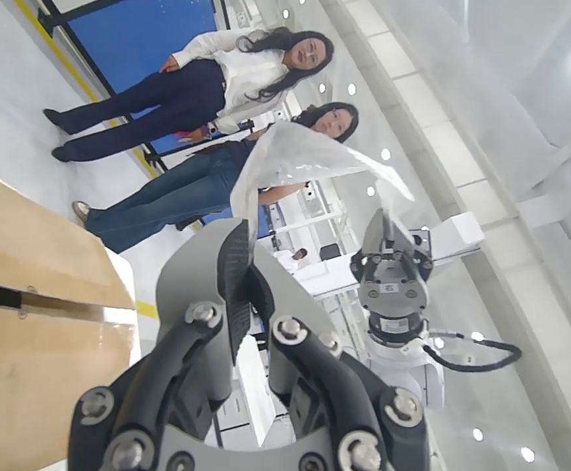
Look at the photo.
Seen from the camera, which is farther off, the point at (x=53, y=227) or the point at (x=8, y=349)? point at (x=53, y=227)
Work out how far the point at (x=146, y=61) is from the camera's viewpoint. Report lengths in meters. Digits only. 2.241
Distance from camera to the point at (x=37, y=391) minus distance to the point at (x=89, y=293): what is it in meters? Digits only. -0.087
